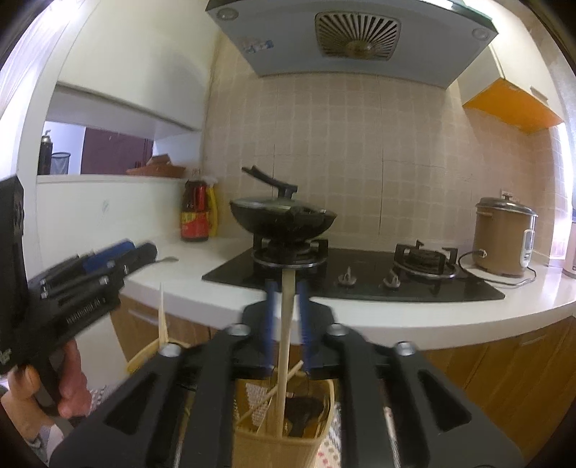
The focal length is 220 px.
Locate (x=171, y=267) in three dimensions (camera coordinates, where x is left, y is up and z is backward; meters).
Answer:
(0.302, -0.087, -0.523)

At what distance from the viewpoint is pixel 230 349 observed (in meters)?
0.07

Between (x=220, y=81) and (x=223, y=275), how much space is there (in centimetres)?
95.9

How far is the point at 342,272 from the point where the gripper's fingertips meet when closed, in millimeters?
431

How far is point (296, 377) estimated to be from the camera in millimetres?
165

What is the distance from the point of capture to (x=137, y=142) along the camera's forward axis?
1.04 meters

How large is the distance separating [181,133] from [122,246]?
3.144ft

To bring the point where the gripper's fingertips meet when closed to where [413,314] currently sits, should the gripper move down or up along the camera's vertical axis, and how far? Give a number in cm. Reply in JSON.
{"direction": "down", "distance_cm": 10.3}

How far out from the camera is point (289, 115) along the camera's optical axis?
847 millimetres

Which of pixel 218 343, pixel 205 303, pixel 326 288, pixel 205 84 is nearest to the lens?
pixel 218 343

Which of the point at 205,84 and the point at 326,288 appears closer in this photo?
the point at 326,288

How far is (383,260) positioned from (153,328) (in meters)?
0.68

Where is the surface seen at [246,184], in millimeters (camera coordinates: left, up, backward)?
(176, 214, -935)

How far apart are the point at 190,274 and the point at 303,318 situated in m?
0.47

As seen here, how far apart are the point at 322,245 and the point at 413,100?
75.9 centimetres

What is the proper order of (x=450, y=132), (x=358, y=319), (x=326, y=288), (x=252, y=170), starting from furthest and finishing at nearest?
(x=450, y=132), (x=252, y=170), (x=326, y=288), (x=358, y=319)

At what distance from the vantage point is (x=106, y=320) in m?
0.47

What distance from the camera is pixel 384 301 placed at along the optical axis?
14.90 inches

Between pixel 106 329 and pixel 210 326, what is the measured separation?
43.6 cm

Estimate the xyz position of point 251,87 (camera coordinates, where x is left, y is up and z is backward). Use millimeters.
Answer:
(165, 678, -856)

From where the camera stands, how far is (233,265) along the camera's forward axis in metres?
0.56

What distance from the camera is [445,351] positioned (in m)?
0.29

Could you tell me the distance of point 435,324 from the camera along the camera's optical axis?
0.929 feet

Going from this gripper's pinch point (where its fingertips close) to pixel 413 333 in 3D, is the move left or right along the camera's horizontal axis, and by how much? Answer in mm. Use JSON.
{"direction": "right", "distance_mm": 202}

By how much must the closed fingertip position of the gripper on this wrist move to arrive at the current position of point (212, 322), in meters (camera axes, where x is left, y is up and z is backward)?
(0.136, -0.124, -0.234)

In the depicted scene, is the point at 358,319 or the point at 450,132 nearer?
the point at 358,319

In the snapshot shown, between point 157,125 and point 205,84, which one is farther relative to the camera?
point 205,84
